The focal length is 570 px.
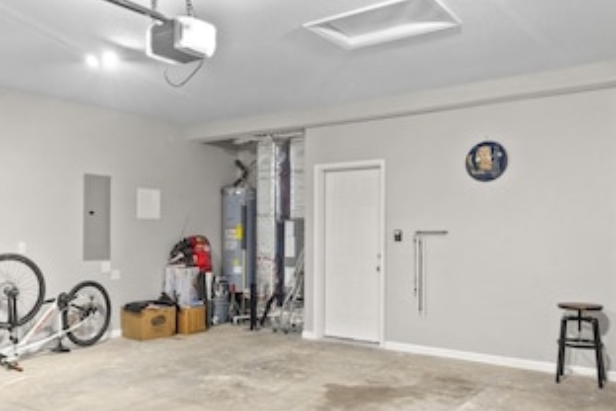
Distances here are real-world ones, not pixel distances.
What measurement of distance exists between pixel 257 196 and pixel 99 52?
357cm

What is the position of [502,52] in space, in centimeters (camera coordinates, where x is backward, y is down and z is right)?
(-495, -123, 155)

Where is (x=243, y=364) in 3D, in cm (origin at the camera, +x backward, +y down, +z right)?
(-543, 155, -64)

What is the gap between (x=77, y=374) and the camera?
16.0 ft

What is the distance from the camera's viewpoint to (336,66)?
17.0ft

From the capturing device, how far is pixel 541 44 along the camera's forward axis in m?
4.77

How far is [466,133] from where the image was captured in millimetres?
6096

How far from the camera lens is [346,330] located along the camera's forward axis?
6709mm

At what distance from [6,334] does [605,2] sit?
228 inches

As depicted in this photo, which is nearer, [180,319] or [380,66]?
[380,66]

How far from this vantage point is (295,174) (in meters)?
7.34

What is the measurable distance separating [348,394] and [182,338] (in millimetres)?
2812

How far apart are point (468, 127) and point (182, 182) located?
3.72m

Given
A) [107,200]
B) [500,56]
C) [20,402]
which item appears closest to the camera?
[20,402]

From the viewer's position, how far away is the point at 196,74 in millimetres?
5374

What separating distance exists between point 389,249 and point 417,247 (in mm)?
337

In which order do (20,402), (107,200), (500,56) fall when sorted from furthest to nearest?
1. (107,200)
2. (500,56)
3. (20,402)

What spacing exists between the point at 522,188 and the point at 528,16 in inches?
80.0

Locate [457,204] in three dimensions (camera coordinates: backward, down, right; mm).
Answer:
(-6098, 4, 1497)

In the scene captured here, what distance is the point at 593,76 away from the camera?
5.29 m

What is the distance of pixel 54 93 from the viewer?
19.3 ft

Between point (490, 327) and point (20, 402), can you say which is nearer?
point (20, 402)

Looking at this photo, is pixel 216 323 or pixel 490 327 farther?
pixel 216 323
